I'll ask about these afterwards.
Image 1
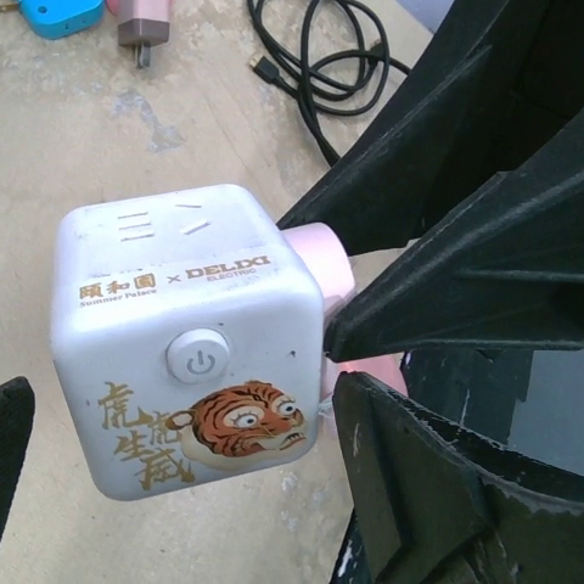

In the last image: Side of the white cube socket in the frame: left.
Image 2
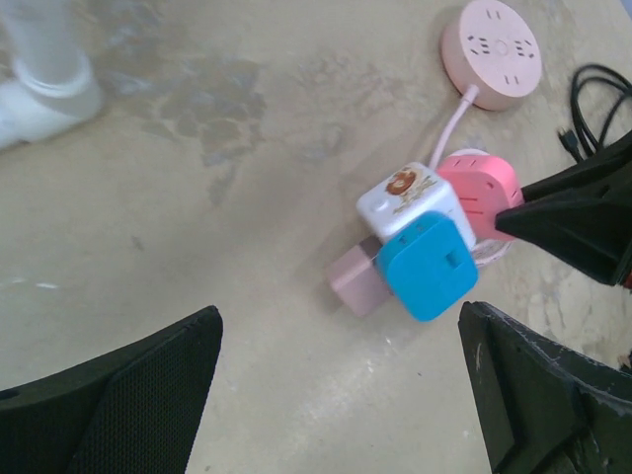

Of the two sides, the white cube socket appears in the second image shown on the right.
